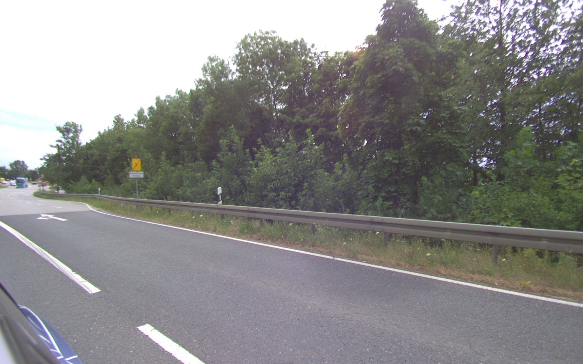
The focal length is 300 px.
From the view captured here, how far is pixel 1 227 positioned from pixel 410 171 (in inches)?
546

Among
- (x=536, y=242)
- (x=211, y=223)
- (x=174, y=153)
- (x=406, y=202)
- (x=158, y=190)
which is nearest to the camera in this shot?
(x=536, y=242)

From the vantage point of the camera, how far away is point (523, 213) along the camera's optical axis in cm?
669

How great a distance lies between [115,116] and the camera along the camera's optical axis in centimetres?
4899

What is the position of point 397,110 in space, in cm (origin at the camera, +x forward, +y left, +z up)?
(980, -358, 222)

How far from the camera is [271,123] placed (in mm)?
24535

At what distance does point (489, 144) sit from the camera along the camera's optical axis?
36.3ft

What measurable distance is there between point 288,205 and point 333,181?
1.94 m

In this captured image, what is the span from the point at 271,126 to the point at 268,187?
12.9m

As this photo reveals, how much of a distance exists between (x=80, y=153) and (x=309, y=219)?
49804 millimetres

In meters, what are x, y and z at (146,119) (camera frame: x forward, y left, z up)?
(38.38, 17.84, 7.58)

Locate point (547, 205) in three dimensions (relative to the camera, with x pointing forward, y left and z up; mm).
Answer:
(5935, -5104, -464)

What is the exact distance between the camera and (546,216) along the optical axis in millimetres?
6391

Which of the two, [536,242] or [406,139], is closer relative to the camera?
[536,242]

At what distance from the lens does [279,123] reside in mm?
22794

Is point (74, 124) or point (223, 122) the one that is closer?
point (223, 122)

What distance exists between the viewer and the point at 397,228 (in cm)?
597

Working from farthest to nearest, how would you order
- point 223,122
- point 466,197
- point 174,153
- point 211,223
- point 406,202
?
point 174,153
point 223,122
point 211,223
point 406,202
point 466,197

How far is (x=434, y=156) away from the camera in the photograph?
788cm

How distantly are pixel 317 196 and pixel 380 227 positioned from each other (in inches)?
174

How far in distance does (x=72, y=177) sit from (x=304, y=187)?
48325 mm

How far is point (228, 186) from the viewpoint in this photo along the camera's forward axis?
46.7 feet

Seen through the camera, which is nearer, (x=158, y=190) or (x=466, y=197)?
(x=466, y=197)
